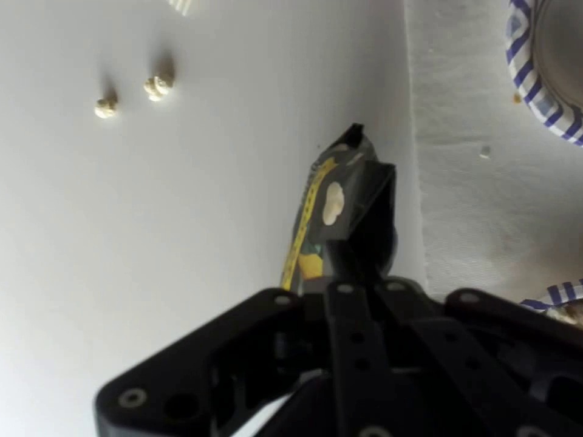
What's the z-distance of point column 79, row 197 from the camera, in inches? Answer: 15.0
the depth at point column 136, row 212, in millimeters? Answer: 374
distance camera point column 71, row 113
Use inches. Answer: 14.4
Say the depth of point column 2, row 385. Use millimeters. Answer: 450
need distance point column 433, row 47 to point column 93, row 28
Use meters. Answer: 0.258
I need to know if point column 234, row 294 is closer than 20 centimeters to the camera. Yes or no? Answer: no
